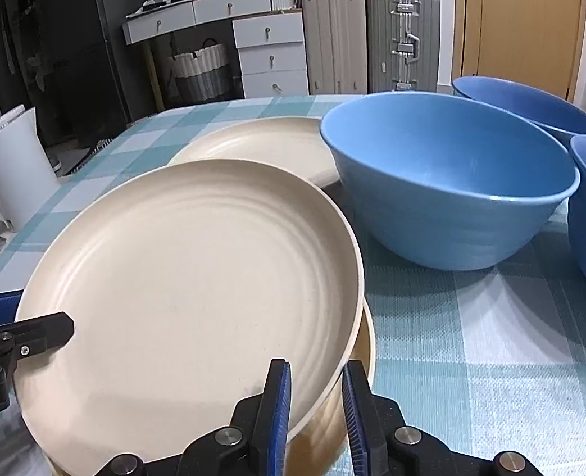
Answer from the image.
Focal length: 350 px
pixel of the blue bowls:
[449, 178]
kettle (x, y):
Not in view
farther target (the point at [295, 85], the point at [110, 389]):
The point at [295, 85]
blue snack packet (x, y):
Blue snack packet not visible
